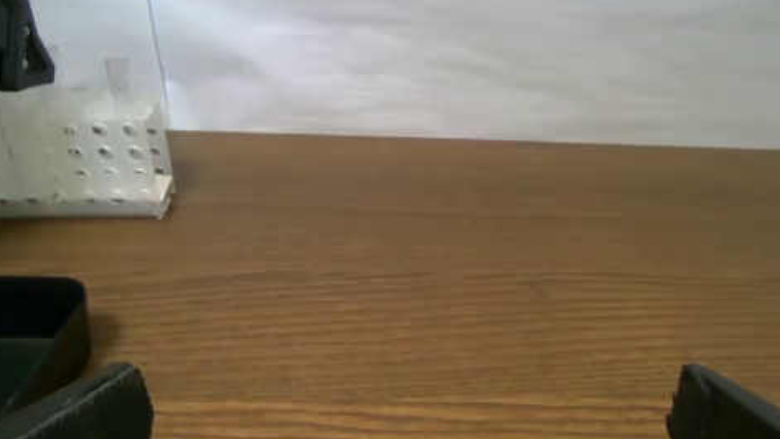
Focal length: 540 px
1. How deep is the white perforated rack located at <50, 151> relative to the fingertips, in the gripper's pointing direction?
About 28.9 centimetres.
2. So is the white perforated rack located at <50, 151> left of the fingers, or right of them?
Left for the white perforated rack located at <50, 151>.
